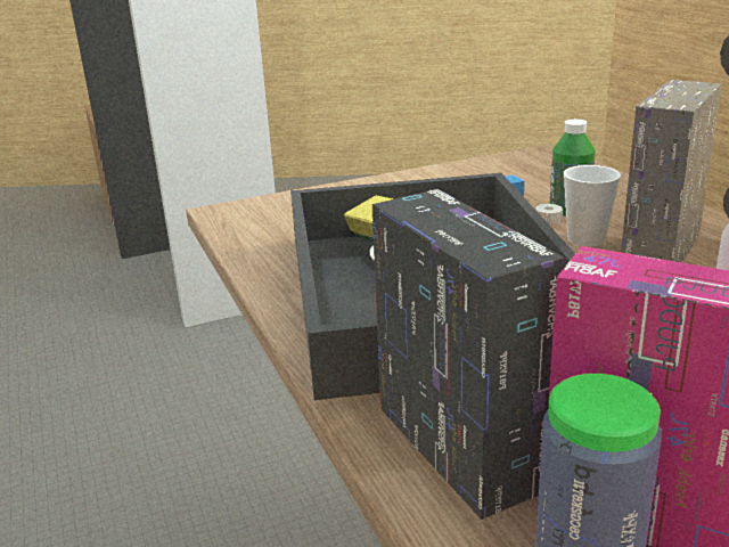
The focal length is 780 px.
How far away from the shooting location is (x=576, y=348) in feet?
1.752

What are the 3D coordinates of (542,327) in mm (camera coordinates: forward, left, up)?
(552, -126, -38)

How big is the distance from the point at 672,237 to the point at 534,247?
0.451 meters

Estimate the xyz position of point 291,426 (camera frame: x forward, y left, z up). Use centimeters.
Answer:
(221.8, 20.8, -43.4)

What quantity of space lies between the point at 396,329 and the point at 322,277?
1.135ft

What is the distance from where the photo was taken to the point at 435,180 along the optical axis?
109.2 cm

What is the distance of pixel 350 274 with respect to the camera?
3.280ft

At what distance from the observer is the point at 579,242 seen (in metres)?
1.051

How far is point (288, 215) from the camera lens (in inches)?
47.39

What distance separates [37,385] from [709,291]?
7.772ft

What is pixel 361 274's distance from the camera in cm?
99.8

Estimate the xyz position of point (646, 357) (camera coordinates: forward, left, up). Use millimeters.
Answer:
(510, -185, -55)

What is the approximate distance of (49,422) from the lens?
2.295 metres

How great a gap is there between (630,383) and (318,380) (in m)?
0.325

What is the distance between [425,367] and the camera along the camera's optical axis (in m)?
0.627

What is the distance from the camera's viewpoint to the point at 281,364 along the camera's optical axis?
824 mm
